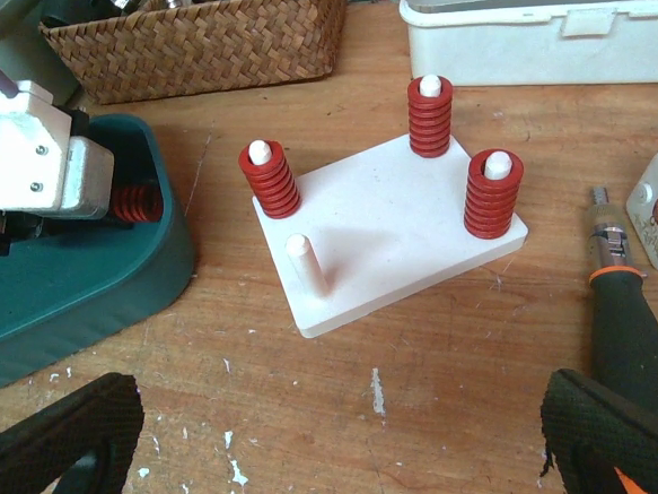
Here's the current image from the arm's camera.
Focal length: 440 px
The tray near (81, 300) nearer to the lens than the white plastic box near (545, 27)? Yes
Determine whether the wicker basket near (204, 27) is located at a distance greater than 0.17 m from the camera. Yes
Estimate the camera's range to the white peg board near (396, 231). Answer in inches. 11.6 in
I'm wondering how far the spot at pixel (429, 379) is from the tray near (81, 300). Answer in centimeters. 20.1 cm
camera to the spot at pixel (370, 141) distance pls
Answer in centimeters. 36.4 cm
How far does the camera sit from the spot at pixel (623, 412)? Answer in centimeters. 7.0 cm
